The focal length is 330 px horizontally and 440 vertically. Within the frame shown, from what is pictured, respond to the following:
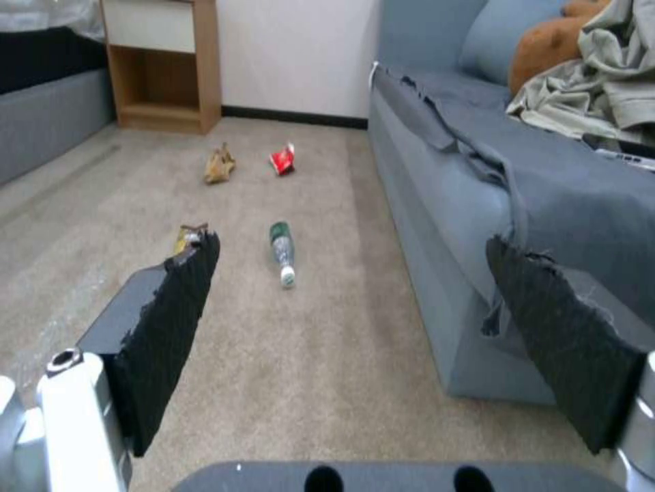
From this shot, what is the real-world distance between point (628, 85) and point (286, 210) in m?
0.864

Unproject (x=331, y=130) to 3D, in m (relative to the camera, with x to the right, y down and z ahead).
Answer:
(0.012, -0.480, 1.828)

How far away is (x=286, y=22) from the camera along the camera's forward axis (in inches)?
66.69

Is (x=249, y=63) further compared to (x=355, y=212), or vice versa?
(x=249, y=63)

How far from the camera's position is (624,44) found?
0.702 metres

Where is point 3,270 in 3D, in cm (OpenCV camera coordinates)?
(-72.7, 3.9, 73.6)

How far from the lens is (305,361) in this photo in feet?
2.040

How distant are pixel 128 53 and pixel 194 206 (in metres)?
0.959

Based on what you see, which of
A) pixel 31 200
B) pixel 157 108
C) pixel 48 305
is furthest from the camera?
pixel 157 108

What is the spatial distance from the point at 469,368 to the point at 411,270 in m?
0.285

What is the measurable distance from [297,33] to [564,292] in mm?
1845

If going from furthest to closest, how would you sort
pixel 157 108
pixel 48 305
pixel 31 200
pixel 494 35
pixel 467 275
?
pixel 157 108 > pixel 494 35 > pixel 31 200 > pixel 48 305 > pixel 467 275

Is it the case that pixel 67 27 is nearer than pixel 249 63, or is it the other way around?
pixel 67 27

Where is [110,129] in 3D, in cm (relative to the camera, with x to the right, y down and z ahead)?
(-102.4, -41.4, 154.2)

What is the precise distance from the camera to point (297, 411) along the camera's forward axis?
543 millimetres

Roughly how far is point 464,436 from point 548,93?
0.628m

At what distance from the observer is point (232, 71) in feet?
5.841

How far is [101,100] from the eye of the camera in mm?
1503

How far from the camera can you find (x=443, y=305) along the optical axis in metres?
0.607

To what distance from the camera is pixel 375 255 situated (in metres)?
0.925

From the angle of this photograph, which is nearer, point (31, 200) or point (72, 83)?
point (31, 200)

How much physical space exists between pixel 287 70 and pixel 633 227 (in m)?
1.656

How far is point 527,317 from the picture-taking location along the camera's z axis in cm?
10.3
